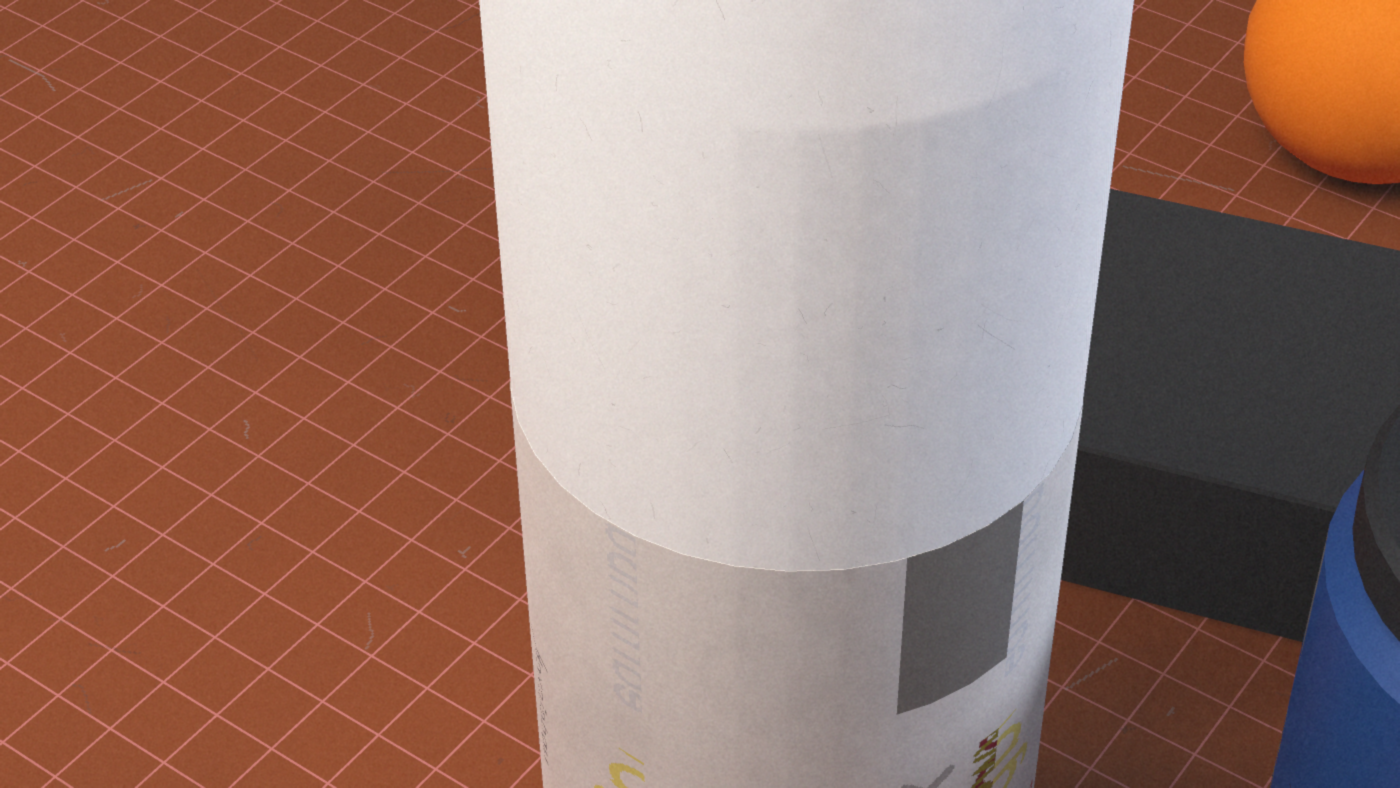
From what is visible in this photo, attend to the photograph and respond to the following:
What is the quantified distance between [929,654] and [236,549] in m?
0.24

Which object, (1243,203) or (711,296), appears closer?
(711,296)

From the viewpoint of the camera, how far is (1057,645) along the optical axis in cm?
55.1

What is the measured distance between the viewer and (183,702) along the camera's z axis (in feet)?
1.77

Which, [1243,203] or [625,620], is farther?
[1243,203]

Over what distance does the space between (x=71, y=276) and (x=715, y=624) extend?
0.33 metres

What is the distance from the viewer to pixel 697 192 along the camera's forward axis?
0.31m

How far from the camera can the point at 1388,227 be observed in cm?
65.6

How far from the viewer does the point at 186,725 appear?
53.6cm

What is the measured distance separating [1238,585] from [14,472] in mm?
283

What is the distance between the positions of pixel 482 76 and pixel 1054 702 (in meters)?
0.27

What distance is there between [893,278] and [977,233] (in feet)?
0.04

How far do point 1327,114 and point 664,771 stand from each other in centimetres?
32.0

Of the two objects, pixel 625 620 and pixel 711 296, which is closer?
pixel 711 296

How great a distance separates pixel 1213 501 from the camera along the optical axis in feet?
1.75

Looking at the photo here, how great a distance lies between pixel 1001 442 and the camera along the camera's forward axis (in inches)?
13.85

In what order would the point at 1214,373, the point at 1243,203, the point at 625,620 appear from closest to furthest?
the point at 625,620 < the point at 1214,373 < the point at 1243,203

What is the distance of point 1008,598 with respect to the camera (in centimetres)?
37.8

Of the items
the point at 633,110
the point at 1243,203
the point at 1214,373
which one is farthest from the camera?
the point at 1243,203

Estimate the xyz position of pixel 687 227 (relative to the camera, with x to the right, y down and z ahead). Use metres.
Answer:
(-0.002, -0.021, 0.317)

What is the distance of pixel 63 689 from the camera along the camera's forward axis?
0.54 metres

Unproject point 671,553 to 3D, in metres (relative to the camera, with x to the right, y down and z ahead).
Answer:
(-0.004, 0.023, 0.359)

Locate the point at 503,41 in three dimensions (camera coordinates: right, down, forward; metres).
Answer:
(-0.025, -0.045, 0.324)
